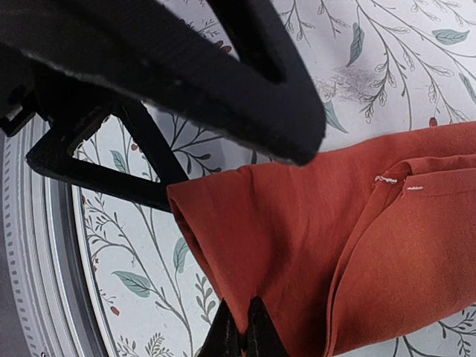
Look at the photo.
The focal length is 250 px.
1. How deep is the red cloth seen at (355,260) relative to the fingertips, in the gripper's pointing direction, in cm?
Around 1.6 cm
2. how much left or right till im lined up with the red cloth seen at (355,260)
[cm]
Right: 5.3 cm
